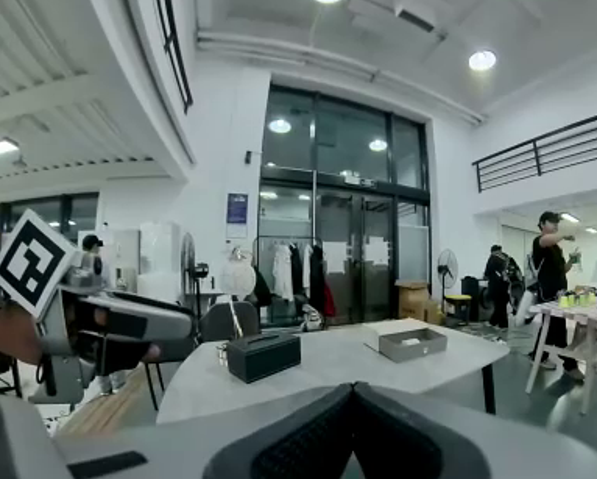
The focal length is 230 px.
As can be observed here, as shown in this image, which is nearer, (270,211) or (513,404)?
(513,404)

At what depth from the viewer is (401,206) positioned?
4.393 meters

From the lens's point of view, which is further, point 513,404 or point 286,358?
point 513,404

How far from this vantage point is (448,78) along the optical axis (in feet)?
13.047

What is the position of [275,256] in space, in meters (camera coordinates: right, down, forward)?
(-0.367, 0.264, 3.741)

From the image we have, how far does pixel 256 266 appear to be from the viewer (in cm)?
349.3

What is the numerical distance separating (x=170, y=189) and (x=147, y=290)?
56.19 inches

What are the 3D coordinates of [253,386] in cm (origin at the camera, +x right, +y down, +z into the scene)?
(-13.9, 39.0, 58.2)

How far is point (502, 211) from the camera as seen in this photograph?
3.920 m

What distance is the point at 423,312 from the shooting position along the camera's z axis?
3.286m

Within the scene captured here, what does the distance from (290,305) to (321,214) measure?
1.581 metres

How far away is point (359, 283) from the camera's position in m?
3.990

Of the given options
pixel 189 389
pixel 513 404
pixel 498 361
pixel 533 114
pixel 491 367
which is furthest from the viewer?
pixel 533 114

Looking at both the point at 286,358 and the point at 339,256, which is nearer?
the point at 286,358

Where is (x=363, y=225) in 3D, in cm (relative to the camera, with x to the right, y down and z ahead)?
(115.8, -26.6, 412.7)

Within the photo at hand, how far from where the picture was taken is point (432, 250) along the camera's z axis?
14.018 feet

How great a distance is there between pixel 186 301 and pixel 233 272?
245.4 cm

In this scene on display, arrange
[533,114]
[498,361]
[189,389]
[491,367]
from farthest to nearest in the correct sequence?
[533,114], [498,361], [491,367], [189,389]

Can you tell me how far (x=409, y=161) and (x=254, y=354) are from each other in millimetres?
5057

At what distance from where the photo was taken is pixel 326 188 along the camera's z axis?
13.232 ft

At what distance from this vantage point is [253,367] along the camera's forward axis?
23.85 inches

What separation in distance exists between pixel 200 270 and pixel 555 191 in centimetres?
542.5

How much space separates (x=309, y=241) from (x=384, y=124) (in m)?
2.987
